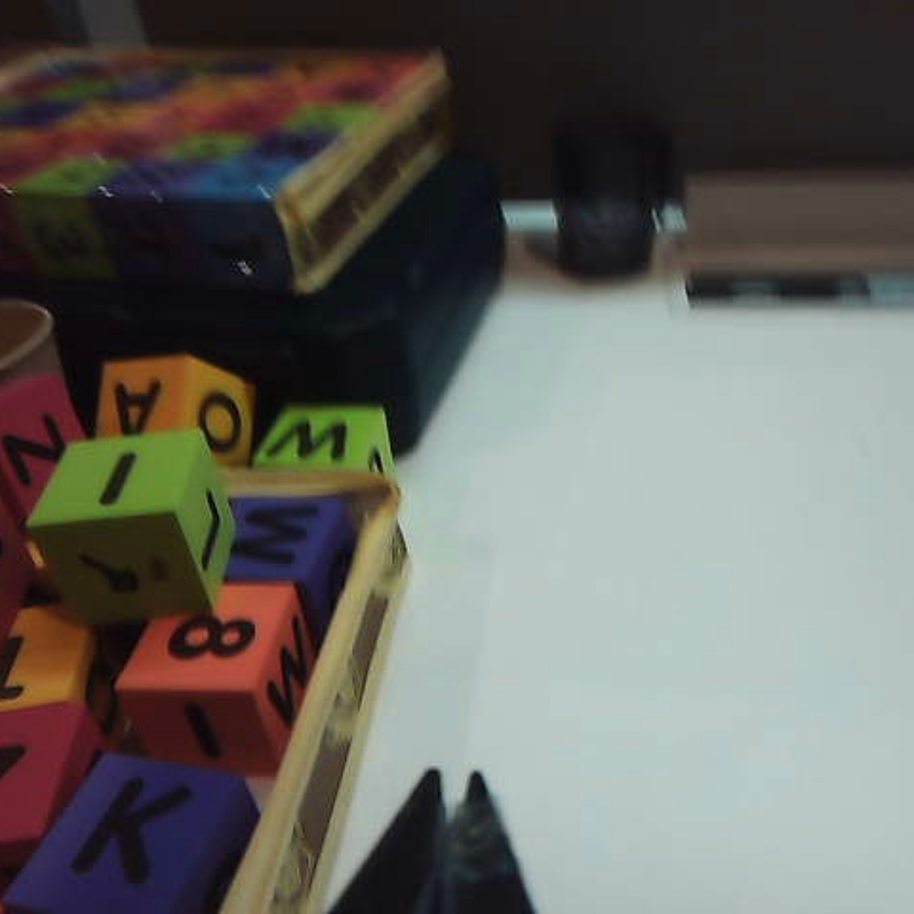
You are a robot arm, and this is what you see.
required jaw opening for the lime-green cube seen at 128,524 (centimetres): 7
the lime-green cube seen at 128,524 depth value (centimetres): 30
